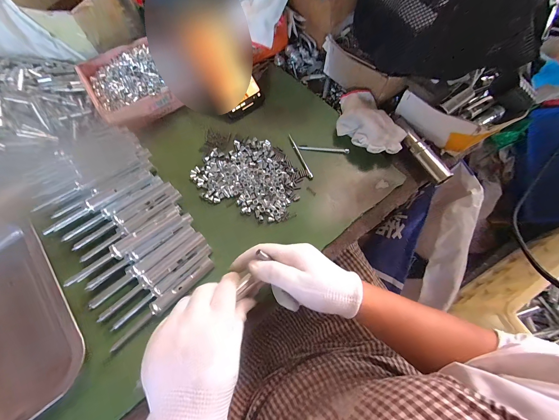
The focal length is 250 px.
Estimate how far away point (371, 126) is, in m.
0.37
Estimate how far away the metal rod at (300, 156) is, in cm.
39.6
